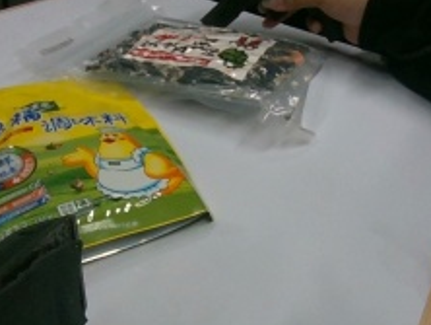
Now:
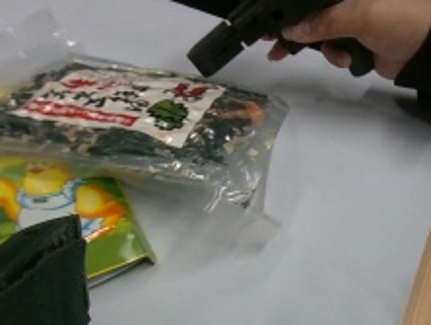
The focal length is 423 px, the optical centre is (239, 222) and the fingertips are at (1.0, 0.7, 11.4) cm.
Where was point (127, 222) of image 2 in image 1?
[187, 184]
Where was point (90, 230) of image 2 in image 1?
[158, 188]
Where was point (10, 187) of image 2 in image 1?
[89, 153]
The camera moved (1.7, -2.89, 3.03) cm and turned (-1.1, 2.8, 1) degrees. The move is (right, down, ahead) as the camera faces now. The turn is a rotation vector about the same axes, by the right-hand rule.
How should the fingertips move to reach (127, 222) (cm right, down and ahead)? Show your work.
Match in image 1: (187, 184)
Lens distortion: small
Corrected for the turn = (187, 184) rotated by (1.1, -2.8, -1) degrees = (165, 177)
Shift in y = 177 - 222 = -45 px
Pixels from centre = 177 - 222 = -45 px
Depth = (focal length * move down - pixels from centre * move ahead) / shift = (423 * (-2.89) - (-45) * 3.03) / (-45) = (-1222.47 - (-136.35)) / (-45) = -1086.12 / (-45) = 24.1 cm
Right of the camera = (x - centre x) * depth / focal length = (127 - 239) * 24.1 / 423 = -6.4 cm
Down from the camera = (y - centre y) * depth / focal length = (222 - 222) * 24.1 / 423 = 0.0 cm
Offset = (right, down, depth) - fingertips = (-6.4, 0.0, 24.1) - (1.0, 0.7, 11.4) = (-7.4, -0.7, 12.7) cm
Between the fingers? no
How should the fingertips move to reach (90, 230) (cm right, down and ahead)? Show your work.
Match in image 1: (158, 188)
Lens distortion: small
Corrected for the turn = (158, 188) rotated by (1.1, -2.8, -1) degrees = (136, 181)
Shift in y = 181 - 230 = -49 px
Pixels from centre = 181 - 222 = -41 px
Depth = (focal length * move down - pixels from centre * move ahead) / shift = (423 * (-2.89) - (-41) * 3.03) / (-49) = (-1222.47 - (-124.23)) / (-49) = -1098.24 / (-49) = 22.4 cm
Right of the camera = (x - centre x) * depth / focal length = (90 - 239) * 22.4 / 423 = -7.9 cm
Down from the camera = (y - centre y) * depth / focal length = (230 - 222) * 22.4 / 423 = 0.4 cm
Offset = (right, down, depth) - fingertips = (-7.9, 0.4, 22.4) - (1.0, 0.7, 11.4) = (-8.9, -0.3, 11.0) cm
Between the fingers? no
